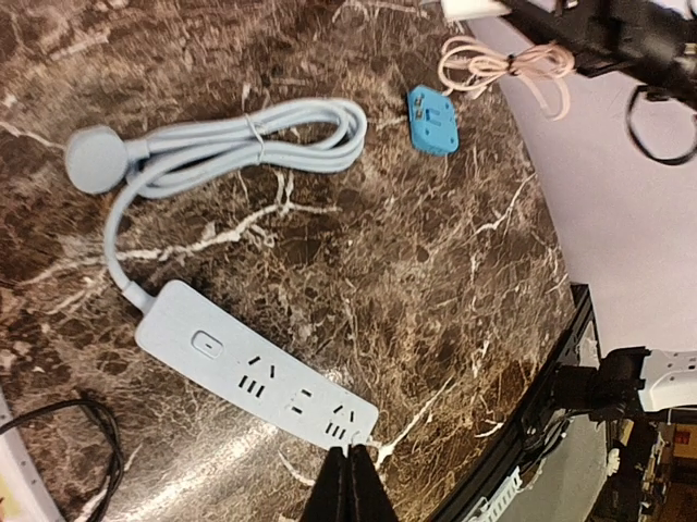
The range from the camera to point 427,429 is 31.9 centimetres.
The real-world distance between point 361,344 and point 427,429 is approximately 11.7 centimetres.
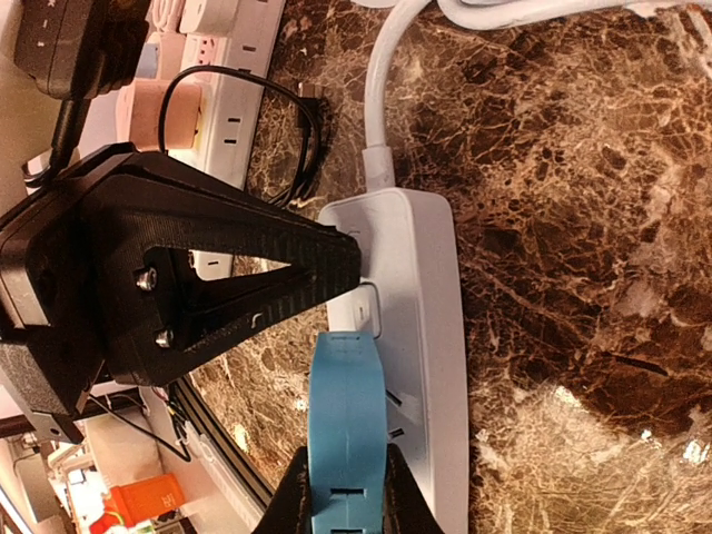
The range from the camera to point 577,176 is 9.3 centimetres.
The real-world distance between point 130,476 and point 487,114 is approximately 87.4 centimetres.
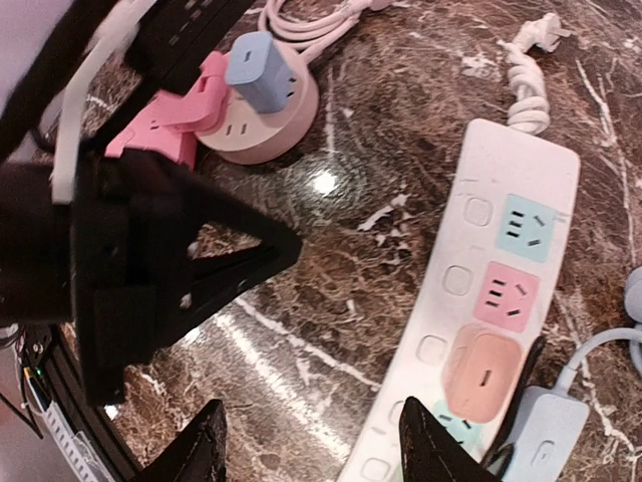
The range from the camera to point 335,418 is 21.7 centimetres.
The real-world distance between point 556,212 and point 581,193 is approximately 5.3 centimetres.
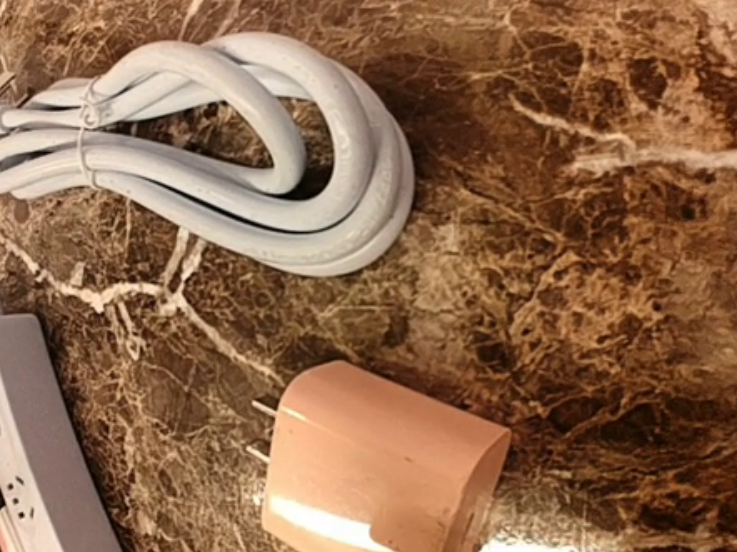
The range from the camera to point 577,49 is 10.3 centimetres.
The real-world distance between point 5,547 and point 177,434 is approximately 13.2 centimetres.
